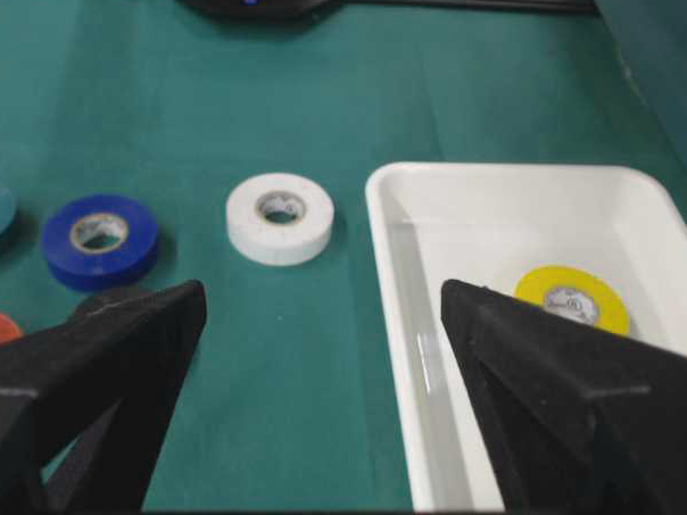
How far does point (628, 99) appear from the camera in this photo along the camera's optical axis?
69.0cm

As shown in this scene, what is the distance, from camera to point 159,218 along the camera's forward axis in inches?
20.57

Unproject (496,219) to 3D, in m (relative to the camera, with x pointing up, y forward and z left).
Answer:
(0.028, 0.550, -0.113)

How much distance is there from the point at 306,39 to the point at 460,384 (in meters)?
0.396

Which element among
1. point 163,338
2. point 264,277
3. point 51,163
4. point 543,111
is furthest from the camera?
point 543,111

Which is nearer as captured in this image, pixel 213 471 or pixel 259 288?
pixel 213 471

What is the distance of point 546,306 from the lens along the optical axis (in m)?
0.472

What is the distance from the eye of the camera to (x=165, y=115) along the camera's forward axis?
0.604 m

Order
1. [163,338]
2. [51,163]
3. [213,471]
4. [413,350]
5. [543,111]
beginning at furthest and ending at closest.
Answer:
[543,111]
[51,163]
[413,350]
[213,471]
[163,338]

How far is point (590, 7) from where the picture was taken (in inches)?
31.09

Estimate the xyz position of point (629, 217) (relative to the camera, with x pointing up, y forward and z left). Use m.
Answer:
(0.030, 0.554, -0.214)

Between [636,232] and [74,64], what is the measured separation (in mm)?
482

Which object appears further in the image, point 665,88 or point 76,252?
point 665,88

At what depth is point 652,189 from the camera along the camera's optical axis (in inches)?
21.17

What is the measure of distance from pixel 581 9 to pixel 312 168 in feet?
1.308

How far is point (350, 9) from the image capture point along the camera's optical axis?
2.460 feet

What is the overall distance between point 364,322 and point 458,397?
0.254ft

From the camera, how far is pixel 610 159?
2.047 feet

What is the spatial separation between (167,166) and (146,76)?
0.396 feet

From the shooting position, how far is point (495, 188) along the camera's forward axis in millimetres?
536

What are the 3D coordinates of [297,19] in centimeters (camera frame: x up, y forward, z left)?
(22.8, 71.4, 4.4)

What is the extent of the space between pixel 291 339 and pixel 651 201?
281mm
